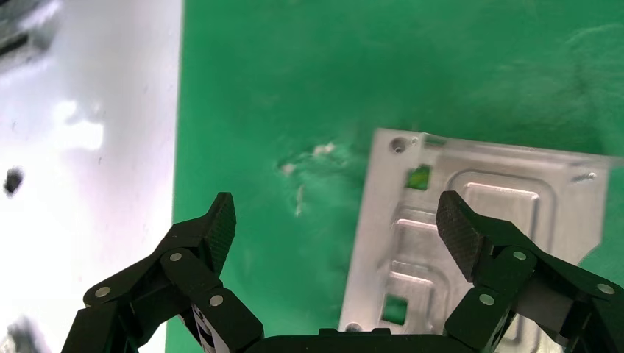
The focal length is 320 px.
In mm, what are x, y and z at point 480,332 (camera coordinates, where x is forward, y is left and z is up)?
(75, -39, -36)

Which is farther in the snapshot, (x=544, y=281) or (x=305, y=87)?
(x=305, y=87)

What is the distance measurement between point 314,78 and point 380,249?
0.140m

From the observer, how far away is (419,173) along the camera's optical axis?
208 mm

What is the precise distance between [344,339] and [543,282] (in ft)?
0.235

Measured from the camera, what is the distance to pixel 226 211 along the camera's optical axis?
0.476 feet

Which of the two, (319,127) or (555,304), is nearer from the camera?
(555,304)

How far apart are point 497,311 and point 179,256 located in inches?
3.74

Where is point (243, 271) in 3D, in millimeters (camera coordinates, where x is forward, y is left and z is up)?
(229, 50, -65)

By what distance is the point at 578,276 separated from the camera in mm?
96

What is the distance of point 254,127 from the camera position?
0.256 m

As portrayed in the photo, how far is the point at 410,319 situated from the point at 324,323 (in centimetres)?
5.5

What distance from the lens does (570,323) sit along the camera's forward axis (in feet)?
0.313

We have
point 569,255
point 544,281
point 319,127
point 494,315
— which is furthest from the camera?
point 319,127

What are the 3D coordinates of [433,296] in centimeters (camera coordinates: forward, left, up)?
(18.8, -7.1, -6.9)

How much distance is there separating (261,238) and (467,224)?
0.481 ft

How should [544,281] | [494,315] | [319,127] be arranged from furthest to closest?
[319,127], [544,281], [494,315]

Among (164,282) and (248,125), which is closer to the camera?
(164,282)

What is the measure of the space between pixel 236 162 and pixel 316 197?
7.1cm

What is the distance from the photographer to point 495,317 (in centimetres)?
7.9

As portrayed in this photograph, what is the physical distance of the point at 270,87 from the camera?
25.9 centimetres

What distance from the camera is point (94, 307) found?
3.38 inches

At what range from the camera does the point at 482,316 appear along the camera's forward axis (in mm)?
79
